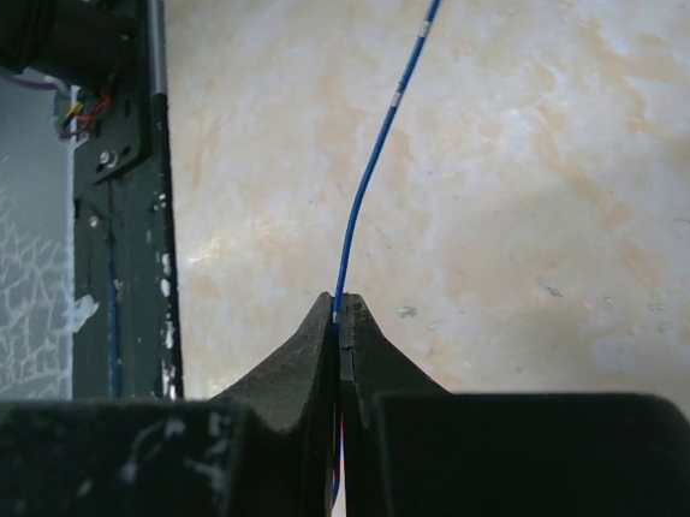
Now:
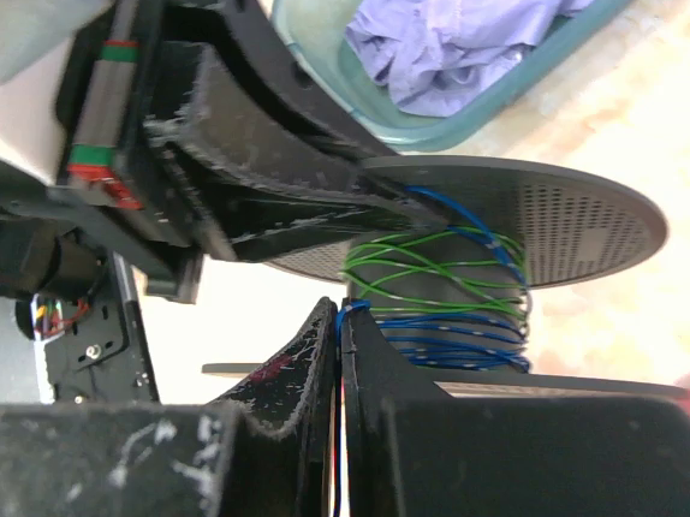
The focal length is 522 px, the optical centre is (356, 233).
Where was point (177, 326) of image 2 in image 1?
[206, 130]
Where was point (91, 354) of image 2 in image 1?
[107, 161]
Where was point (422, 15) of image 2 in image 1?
out of view
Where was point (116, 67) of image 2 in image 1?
out of view
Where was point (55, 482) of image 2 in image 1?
on the gripper
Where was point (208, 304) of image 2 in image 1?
[246, 97]
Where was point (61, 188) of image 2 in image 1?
moved
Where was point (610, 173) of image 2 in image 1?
out of view
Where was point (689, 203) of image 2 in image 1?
out of view
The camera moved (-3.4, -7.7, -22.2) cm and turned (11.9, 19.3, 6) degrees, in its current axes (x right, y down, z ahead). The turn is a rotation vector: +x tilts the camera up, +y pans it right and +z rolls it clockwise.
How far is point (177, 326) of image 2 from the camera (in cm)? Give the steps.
Same point in image 1: (206, 130)
Lens distortion: small
Corrected for the turn = (206, 130) rotated by (-11.9, -19.3, -6) degrees = (-15, 261)
Disparity in x = -15 - 177 = -192 px
Pixels from centre = -15 - 356 = -371 px
Depth = (focal length · move right - pixels from centre · move ahead) / disparity = (522 · (-3.4) - (-371) · (-22.2)) / (-192) = (-1774.8 - 8236.2) / (-192) = -10011 / (-192) = 52.1 cm
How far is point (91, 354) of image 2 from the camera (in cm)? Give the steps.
Same point in image 1: (107, 161)
Lens distortion: small
Corrected for the turn = (107, 161) rotated by (-11.9, -19.3, -6) degrees = (-164, 311)
Disparity in x = -164 - 91 = -255 px
Pixels from centre = -164 - 356 = -520 px
Depth = (focal length · move right - pixels from centre · move ahead) / disparity = (522 · (-3.4) - (-520) · (-22.2)) / (-255) = (-1774.8 - 11544) / (-255) = -13318.8 / (-255) = 52.2 cm
